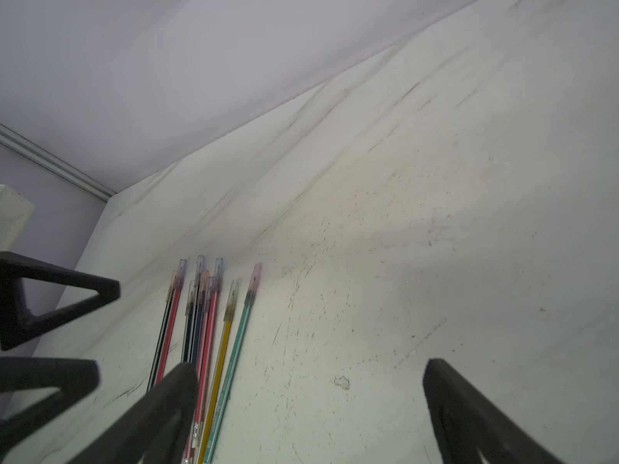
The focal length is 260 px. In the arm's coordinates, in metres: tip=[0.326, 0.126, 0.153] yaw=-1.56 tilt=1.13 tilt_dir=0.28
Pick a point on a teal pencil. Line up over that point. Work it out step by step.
Teal pencil: at (259, 266)
Where the gripper would land: (402, 397)
Gap right in the image ≈ -0.151 m
Gap up in the image ≈ 0.136 m
Image right, in the arm's axes = (cos(yaw), sin(yaw)) = (cos(-1.56), sin(-1.56)) = (0.011, -1.000)
Image up, in the arm's axes = (-sin(yaw), cos(yaw)) = (1.000, 0.011)
Move = gap right * image right + gap up * image up = -0.151 * (0.011, -1.000) + 0.136 * (1.000, 0.011) = (0.134, 0.152) m
New position = tip + move = (0.326, 0.126) + (0.134, 0.152) = (0.460, 0.278) m
Length of the move = sqrt(0.134^2 + 0.152^2) = 0.203 m
Already lined up (within 0.02 m)? 0.203 >= 0.02, so no
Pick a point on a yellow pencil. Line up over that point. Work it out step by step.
Yellow pencil: at (235, 282)
Where the gripper would land: (402, 397)
Gap right in the image ≈ -0.186 m
Gap up in the image ≈ 0.121 m
Image right, in the arm's axes = (cos(yaw), sin(yaw)) = (cos(-1.56), sin(-1.56)) = (0.011, -1.000)
Image up, in the arm's axes = (-sin(yaw), cos(yaw)) = (1.000, 0.011)
Move = gap right * image right + gap up * image up = -0.186 * (0.011, -1.000) + 0.121 * (1.000, 0.011) = (0.119, 0.187) m
New position = tip + move = (0.326, 0.126) + (0.119, 0.187) = (0.445, 0.313) m
Length of the move = sqrt(0.119^2 + 0.187^2) = 0.222 m
Already lined up (within 0.02 m)? 0.222 >= 0.02, so no
